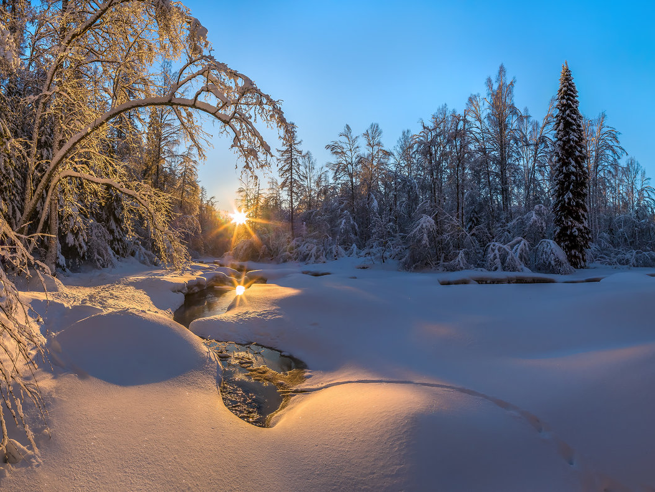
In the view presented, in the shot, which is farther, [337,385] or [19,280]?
[19,280]

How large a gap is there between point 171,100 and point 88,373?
12.6 ft

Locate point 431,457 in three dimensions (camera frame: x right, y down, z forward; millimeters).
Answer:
(923, 1863, 2736)

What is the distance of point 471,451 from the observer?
9.23ft

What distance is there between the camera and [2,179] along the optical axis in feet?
27.7

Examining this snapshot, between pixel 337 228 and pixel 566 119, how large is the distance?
1574 cm

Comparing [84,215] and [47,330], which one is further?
[84,215]

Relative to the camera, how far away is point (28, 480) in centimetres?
214

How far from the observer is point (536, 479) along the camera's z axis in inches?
104

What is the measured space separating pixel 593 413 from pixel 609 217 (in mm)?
26676

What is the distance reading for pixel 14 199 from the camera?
353 inches

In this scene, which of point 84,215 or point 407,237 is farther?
point 407,237

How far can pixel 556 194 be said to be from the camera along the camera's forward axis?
16.4m

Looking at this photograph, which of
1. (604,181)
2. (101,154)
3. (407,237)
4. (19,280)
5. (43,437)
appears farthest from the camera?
(604,181)

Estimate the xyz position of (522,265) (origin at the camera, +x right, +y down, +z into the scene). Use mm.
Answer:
(8416, 863, 13328)

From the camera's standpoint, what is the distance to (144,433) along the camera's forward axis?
2.87 meters

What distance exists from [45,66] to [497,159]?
1994cm

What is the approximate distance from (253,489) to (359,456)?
3.09ft

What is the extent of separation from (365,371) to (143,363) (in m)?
3.37

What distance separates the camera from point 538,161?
2038 cm

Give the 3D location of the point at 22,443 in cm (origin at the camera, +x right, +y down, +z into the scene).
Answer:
(-228, 148, 238)

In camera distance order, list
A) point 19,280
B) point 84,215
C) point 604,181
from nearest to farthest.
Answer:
point 19,280, point 84,215, point 604,181

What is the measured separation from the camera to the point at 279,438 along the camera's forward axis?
3184mm
